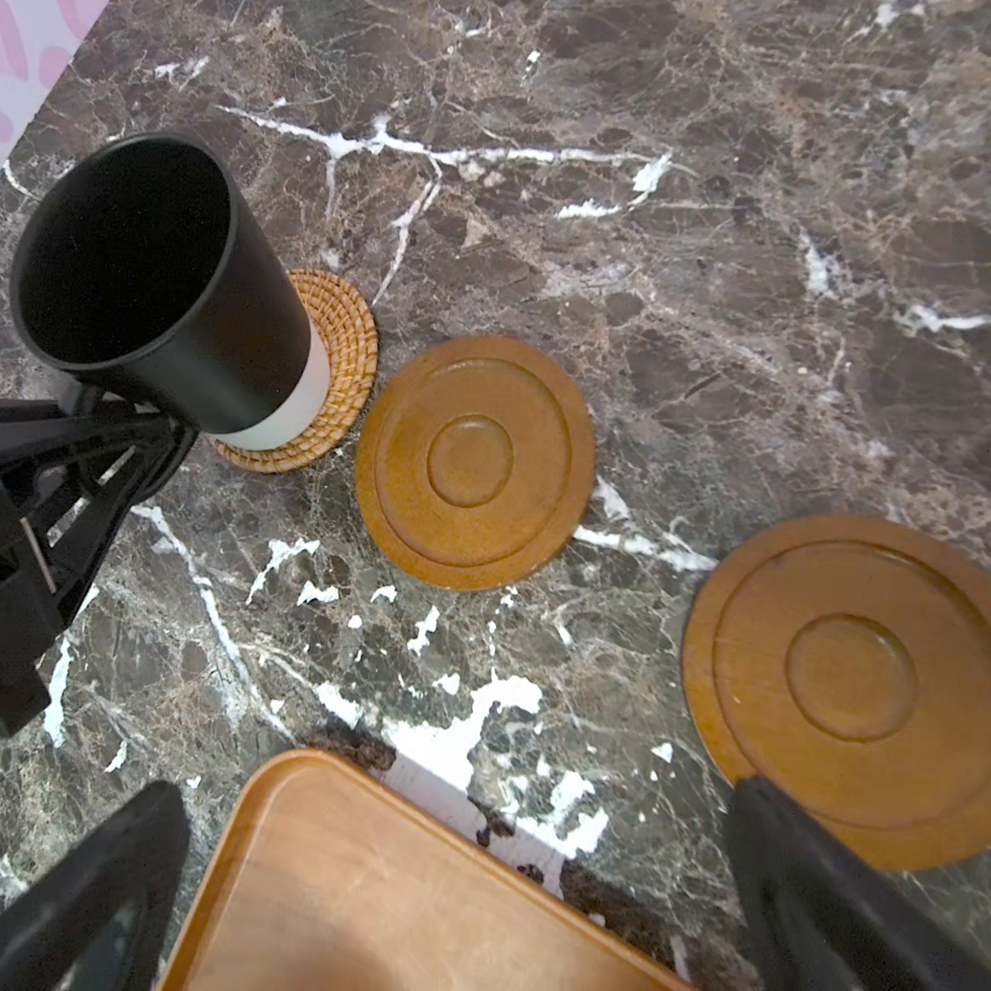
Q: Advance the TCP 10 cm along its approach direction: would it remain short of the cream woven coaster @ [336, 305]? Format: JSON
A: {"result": true}
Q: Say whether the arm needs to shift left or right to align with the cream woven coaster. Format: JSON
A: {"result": "left"}
